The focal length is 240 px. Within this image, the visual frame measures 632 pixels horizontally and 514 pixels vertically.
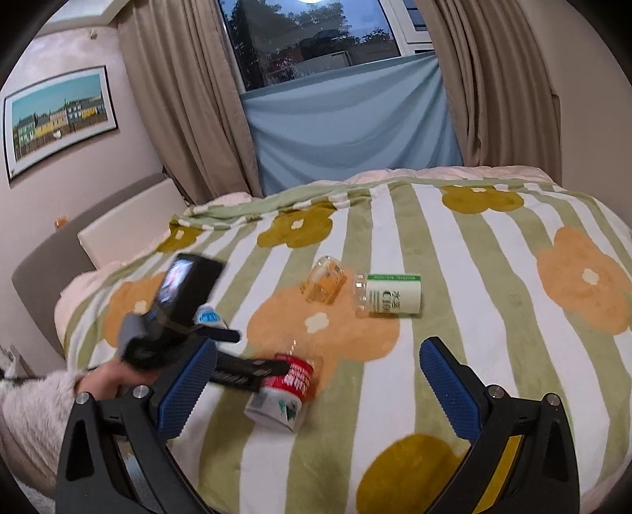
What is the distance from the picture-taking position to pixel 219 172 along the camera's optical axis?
101.3 cm

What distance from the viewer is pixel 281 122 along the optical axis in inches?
39.63

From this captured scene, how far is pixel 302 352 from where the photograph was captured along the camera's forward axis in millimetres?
327

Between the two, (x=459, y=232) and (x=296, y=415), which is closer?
(x=296, y=415)

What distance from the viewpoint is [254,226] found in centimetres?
76.8

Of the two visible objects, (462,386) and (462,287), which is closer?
(462,386)

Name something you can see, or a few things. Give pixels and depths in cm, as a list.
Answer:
- blanket [474, 316]: 28.4 cm

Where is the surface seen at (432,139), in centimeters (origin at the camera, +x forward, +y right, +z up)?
(90.9, 53.3, 59.2)

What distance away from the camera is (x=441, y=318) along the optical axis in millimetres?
305

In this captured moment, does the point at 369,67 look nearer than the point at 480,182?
No

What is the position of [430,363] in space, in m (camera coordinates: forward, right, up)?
(0.096, 0.052, -0.043)

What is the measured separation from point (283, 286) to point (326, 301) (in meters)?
0.108

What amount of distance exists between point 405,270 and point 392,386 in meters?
0.222

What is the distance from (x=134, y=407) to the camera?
5.3 centimetres

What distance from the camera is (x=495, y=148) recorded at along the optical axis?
76.4 cm

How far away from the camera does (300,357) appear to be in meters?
0.321

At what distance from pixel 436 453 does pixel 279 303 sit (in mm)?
346

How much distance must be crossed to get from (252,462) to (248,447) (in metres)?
0.022
